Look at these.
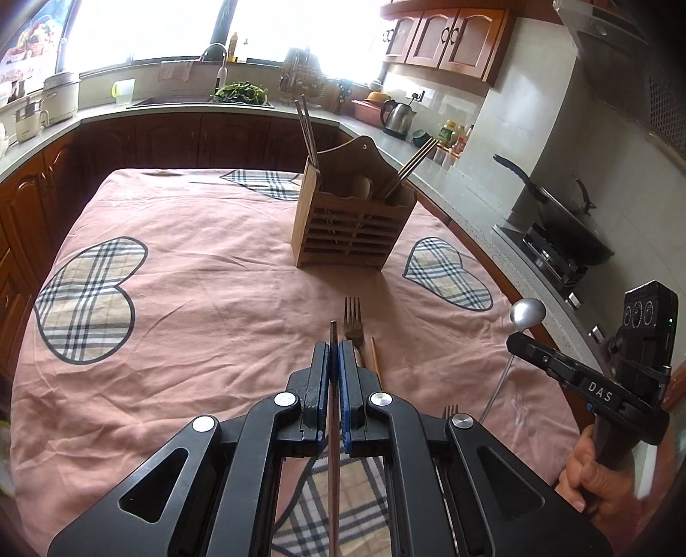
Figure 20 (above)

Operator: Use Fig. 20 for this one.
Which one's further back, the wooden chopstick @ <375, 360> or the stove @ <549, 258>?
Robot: the stove
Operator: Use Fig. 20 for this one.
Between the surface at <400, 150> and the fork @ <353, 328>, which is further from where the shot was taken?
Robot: the surface at <400, 150>
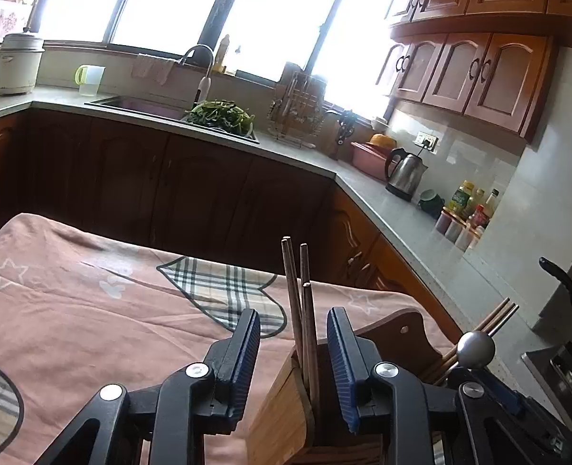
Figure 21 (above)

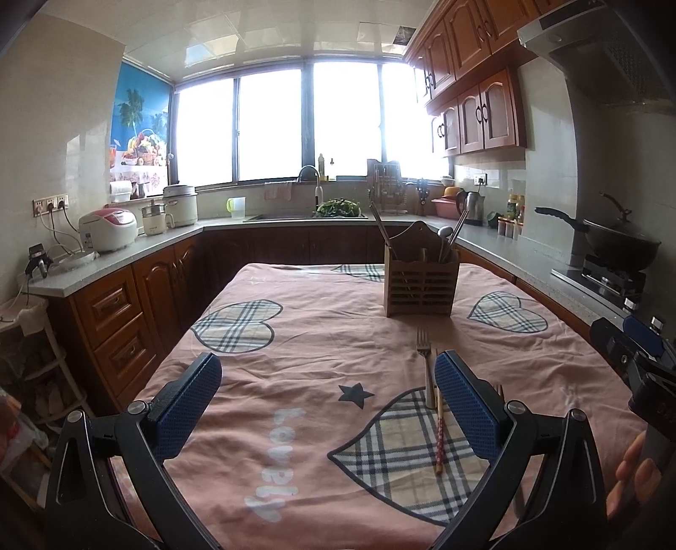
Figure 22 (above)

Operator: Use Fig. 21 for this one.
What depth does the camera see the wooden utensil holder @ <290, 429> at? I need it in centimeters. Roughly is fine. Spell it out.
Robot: fifteen centimetres
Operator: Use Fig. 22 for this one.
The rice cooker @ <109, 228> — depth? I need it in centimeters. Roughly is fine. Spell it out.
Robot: ninety-one centimetres
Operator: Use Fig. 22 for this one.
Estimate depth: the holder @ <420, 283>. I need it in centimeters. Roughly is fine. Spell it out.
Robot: forty-nine centimetres
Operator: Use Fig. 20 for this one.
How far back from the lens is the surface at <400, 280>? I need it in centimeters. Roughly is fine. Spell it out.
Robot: forty-one centimetres
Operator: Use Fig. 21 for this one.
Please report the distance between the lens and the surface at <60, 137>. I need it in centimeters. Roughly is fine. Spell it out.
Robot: ninety-two centimetres
